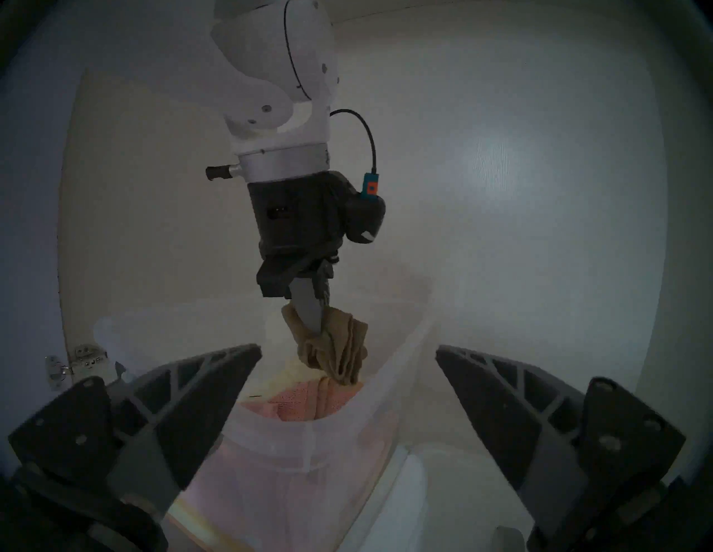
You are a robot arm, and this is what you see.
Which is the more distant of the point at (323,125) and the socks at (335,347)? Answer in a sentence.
The socks at (335,347) are more distant.
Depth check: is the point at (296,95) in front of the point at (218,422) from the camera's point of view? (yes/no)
No.
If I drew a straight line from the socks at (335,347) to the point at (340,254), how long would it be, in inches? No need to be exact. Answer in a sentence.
The distance is about 17 inches.
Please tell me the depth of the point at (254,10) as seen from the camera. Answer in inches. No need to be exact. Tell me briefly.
Looks like 5 inches.
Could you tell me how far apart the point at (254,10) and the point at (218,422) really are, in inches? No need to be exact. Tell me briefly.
Roughly 8 inches.
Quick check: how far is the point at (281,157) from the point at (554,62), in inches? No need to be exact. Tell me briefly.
Somewhere around 26 inches.
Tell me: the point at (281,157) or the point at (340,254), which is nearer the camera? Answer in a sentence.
The point at (281,157) sits closer.
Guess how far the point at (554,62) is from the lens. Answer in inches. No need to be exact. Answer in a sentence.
It's 18 inches away.
